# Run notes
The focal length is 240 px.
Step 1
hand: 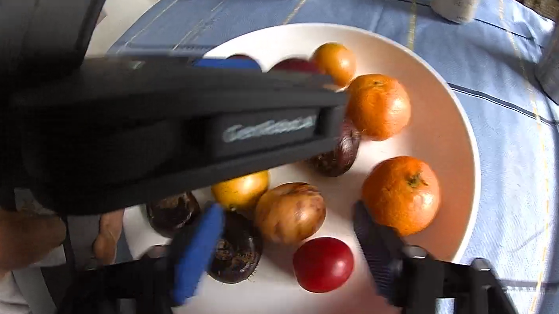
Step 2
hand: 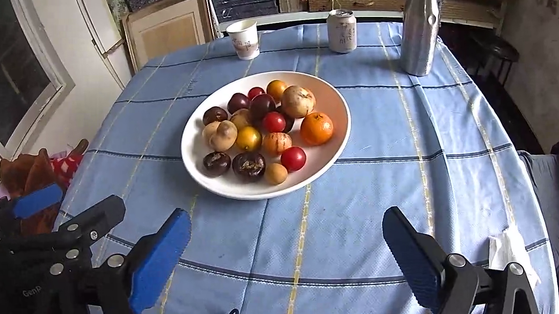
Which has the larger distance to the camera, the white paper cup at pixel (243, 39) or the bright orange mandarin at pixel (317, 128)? white paper cup
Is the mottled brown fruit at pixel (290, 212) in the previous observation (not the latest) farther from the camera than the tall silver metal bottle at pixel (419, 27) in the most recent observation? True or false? false
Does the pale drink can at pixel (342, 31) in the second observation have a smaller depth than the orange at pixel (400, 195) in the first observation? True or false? false
